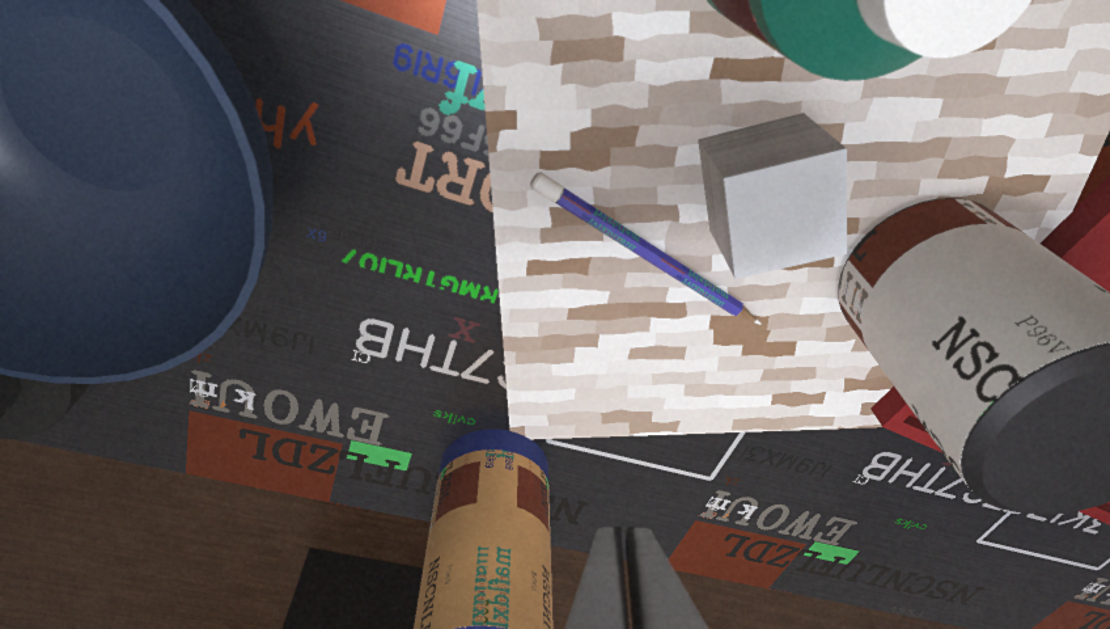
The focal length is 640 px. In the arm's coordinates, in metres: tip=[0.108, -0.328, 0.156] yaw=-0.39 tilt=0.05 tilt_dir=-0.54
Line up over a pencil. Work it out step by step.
Pencil: at (638, 245)
Going straight down, the gripper lands at: (572, 179)
Offset right in the picture ≈ 0.028 m
Offset up in the picture ≈ -0.028 m
Picture right, in the arm's axes = (cos(yaw), sin(yaw)) = (cos(-0.39), sin(-0.39)) = (0.925, -0.380)
Picture up, in the arm's axes = (-sin(yaw), cos(yaw)) = (0.380, 0.925)
Move = offset right × picture right + offset up × picture up = 0.028 × (0.925, -0.380) + (-0.028) × (0.380, 0.925) = (0.015, -0.037) m
New position = tip + move = (0.108, -0.328) + (0.015, -0.037) = (0.123, -0.365) m
Distance to move = √(0.015² + (-0.037)²) = 0.040 m
Lined up to begin with (within 0.02 m)? 0.040 ≥ 0.02, so no
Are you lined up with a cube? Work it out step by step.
Cube: at (775, 194)
Going straight down, the gripper lands at: (572, 179)
Offset right in the picture ≈ 0.069 m
Offset up in the picture ≈ 0.009 m (measured in the arm's xy plane; from this camera angle, the point appears below the landing spot)
Picture right, in the arm's axes = (cos(yaw), sin(yaw)) = (cos(-0.39), sin(-0.39)) = (0.925, -0.380)
Picture up, in the arm's axes = (-sin(yaw), cos(yaw)) = (0.380, 0.925)
Move = offset right × picture right + offset up × picture up = 0.069 × (0.925, -0.380) + 0.009 × (0.380, 0.925) = (0.067, -0.018) m
New position = tip + move = (0.108, -0.328) + (0.067, -0.018) = (0.175, -0.346) m
Distance to move = √(0.067² + (-0.018)²) = 0.069 m
Lined up (within 0.02 m)? 0.069 ≥ 0.02, so no
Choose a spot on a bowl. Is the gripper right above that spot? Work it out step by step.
Bowl: at (123, 189)
Going straight down, the gripper lands at: (572, 179)
Offset right in the picture ≈ -0.179 m
Offset up in the picture ≈ 0.002 m
Picture right, in the arm's axes = (cos(yaw), sin(yaw)) = (cos(-0.39), sin(-0.39)) = (0.925, -0.380)
Picture up, in the arm's axes = (-sin(yaw), cos(yaw)) = (0.380, 0.925)
Move = offset right × picture right + offset up × picture up = -0.179 × (0.925, -0.380) + 0.002 × (0.380, 0.925) = (-0.165, 0.070) m
New position = tip + move = (0.108, -0.328) + (-0.165, 0.070) = (-0.057, -0.258) m
Distance to move = √((-0.165)² + 0.070²) = 0.179 m
Lined up (within 0.02 m)? 0.179 ≥ 0.02, so no
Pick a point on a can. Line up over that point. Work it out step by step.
Can: at (990, 351)
Going straight down, the gripper lands at: (572, 179)
Offset right in the picture ≈ 0.128 m
Offset up in the picture ≈ -0.025 m
Picture right, in the arm's axes = (cos(yaw), sin(yaw)) = (cos(-0.39), sin(-0.39)) = (0.925, -0.380)
Picture up, in the arm's axes = (-sin(yaw), cos(yaw)) = (0.380, 0.925)
Move = offset right × picture right + offset up × picture up = 0.128 × (0.925, -0.380) + (-0.025) × (0.380, 0.925) = (0.109, -0.072) m
New position = tip + move = (0.108, -0.328) + (0.109, -0.072) = (0.217, -0.400) m
Distance to move = √(0.109² + (-0.072)²) = 0.131 m
Lined up to begin with (within 0.02 m)? 0.131 ≥ 0.02, so no
